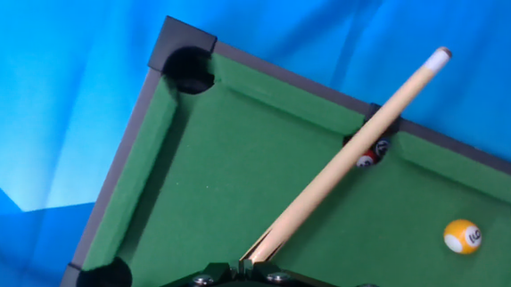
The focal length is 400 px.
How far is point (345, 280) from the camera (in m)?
0.325
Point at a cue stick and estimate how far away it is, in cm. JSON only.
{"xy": [288, 222], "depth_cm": 27.9}
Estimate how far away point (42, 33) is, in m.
0.361
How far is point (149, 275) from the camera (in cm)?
32.4
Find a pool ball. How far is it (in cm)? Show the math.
Pixel: (463, 234)
Opposite edges: (455, 251), (470, 222)
Apparent span = √((470 - 455)² + (251 - 222)²) = 33 px
Actual span ≈ 2.5 cm
Depth = focal length · actual span / apparent span = 400 · 2.5 / 33 = 30.3 cm
